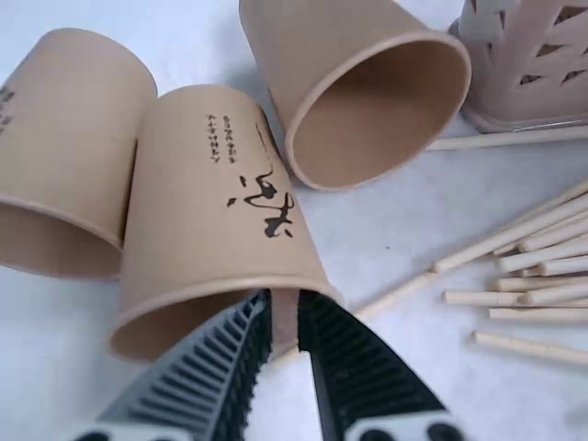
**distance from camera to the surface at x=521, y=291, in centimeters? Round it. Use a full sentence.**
The distance between the lens and the surface at x=521, y=291 is 16 cm.

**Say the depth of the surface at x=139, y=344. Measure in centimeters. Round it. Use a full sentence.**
Looking through the camera, the surface at x=139, y=344 is about 13 cm away.

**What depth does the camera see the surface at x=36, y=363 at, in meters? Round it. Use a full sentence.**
The depth of the surface at x=36, y=363 is 0.18 m.

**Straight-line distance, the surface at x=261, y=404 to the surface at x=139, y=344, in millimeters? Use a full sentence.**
The direct distance between the surface at x=261, y=404 and the surface at x=139, y=344 works out to 56 mm.

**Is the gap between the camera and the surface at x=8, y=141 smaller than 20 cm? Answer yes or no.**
yes

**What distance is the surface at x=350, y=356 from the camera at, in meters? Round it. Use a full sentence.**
The camera sees the surface at x=350, y=356 at a depth of 0.10 m.

